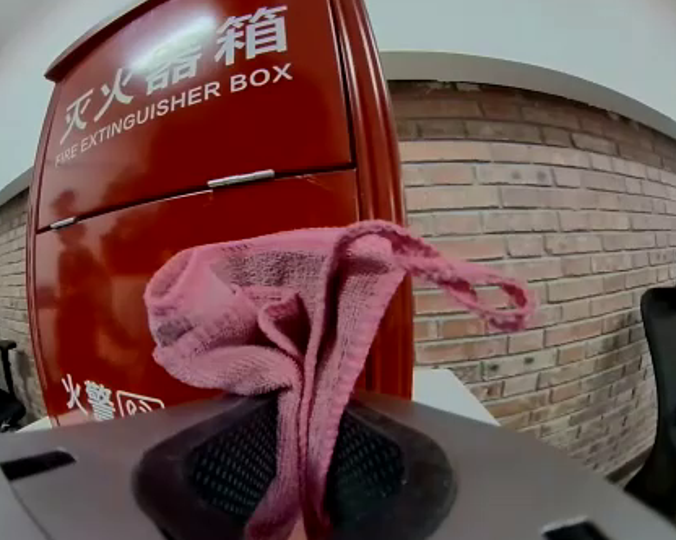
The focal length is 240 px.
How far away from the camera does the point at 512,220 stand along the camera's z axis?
0.537m

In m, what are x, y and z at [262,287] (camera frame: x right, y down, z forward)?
(-0.032, 0.007, 0.101)

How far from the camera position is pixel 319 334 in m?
0.098

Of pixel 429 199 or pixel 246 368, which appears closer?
pixel 246 368

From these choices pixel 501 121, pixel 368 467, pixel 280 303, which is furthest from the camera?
pixel 501 121

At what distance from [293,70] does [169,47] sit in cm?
10.3

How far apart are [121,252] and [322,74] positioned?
0.161 metres

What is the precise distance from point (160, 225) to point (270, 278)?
8.1 cm

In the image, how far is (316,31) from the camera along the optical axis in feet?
0.348

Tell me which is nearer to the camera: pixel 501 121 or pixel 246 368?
pixel 246 368

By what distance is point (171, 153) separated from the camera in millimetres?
115

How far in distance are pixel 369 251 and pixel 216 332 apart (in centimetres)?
7.0

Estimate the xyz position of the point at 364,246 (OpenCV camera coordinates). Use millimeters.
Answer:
(10, -9, 95)

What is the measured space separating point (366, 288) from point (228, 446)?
7.3cm

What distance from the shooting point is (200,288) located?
0.095 meters

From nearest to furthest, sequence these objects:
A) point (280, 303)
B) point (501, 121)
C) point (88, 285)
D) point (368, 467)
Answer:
point (368, 467), point (280, 303), point (88, 285), point (501, 121)

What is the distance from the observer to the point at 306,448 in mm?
92

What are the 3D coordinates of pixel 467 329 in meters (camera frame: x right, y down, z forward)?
(0.303, 0.138, 0.547)

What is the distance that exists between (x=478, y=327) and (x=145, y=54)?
0.706 m

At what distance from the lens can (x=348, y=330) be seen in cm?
9.3

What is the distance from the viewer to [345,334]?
0.093m

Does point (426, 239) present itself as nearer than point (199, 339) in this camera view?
No

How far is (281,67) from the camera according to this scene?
4.28 inches
